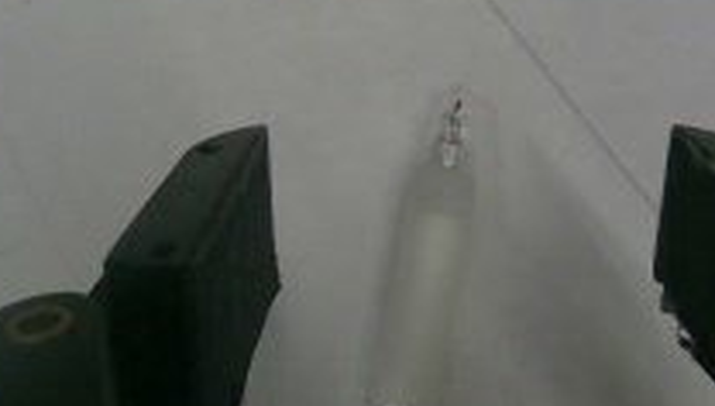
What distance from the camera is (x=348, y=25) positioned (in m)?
0.14

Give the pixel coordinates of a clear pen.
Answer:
[424,283]

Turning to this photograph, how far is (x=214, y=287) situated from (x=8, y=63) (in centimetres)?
10.0

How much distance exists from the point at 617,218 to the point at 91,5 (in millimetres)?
110

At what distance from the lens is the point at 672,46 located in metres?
0.13

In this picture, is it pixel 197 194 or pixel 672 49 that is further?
pixel 672 49

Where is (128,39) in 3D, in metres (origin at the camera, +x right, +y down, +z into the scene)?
(-0.045, -0.033, 0.148)

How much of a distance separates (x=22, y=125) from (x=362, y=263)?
0.07 m

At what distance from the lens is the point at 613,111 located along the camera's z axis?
13.2 cm

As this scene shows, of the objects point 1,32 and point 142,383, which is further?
point 1,32

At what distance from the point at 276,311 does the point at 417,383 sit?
0.03 metres

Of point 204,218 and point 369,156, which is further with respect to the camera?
point 369,156

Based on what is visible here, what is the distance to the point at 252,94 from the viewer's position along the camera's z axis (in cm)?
14.2

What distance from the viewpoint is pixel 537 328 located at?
0.413 feet

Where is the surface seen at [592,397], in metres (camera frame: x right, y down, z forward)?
(0.039, 0.032, 0.123)

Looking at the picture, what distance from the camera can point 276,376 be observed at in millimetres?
130

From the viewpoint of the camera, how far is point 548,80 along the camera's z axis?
0.443ft

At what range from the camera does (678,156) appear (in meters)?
0.09
